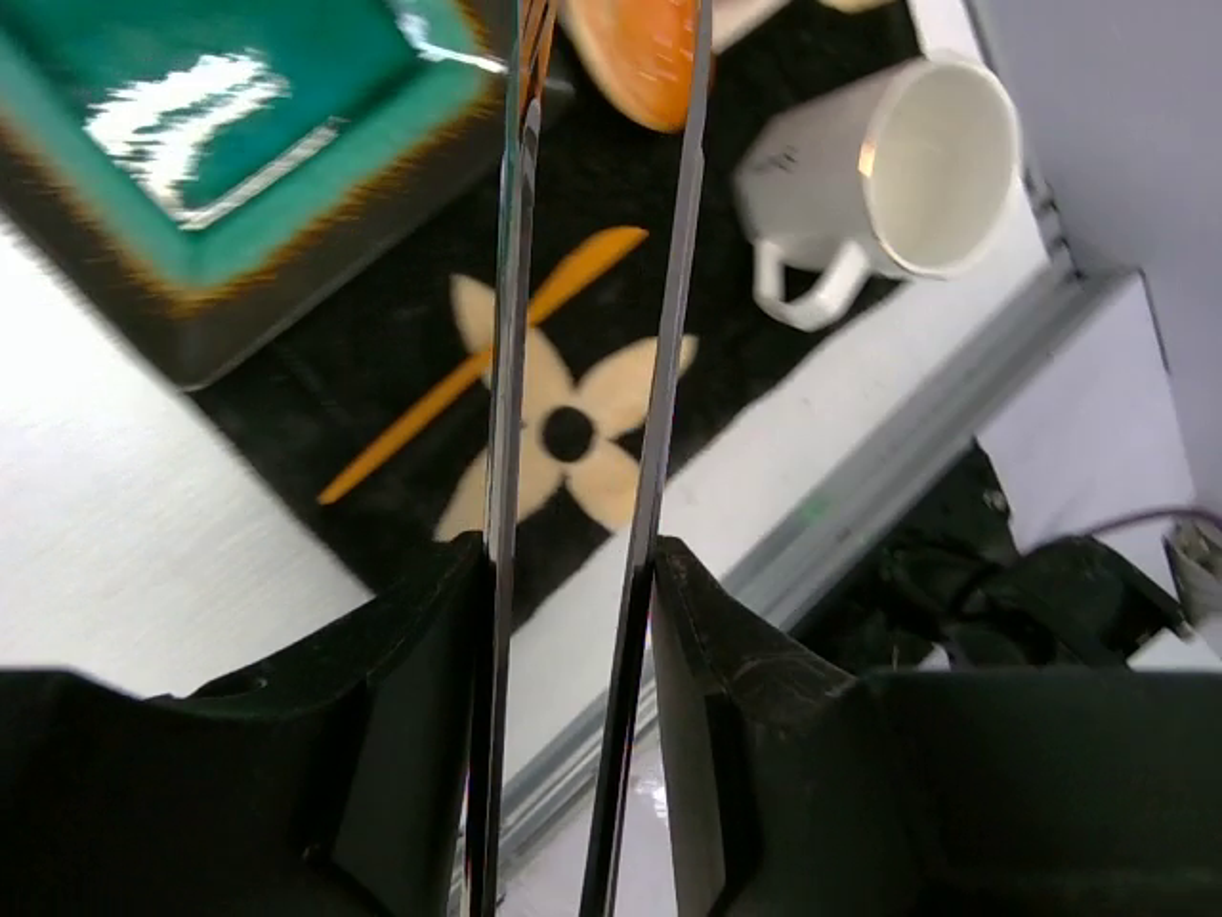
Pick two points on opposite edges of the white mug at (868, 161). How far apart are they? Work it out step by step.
True span ~ 8.4 cm
Edge pixels: (840, 90), (914, 278)
Apparent span = sqrt((914 - 840)**2 + (278 - 90)**2) = 202 px
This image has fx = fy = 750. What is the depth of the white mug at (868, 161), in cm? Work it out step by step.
Distance = focal length * true span / apparent span = 750 * 8.4 / 202 = 31.2 cm
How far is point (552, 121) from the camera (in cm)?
32.4
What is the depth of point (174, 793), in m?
0.047
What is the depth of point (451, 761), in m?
0.111
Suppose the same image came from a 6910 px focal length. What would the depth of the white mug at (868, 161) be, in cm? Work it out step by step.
Distance = focal length * true span / apparent span = 6910 * 8.4 / 202 = 287.3 cm
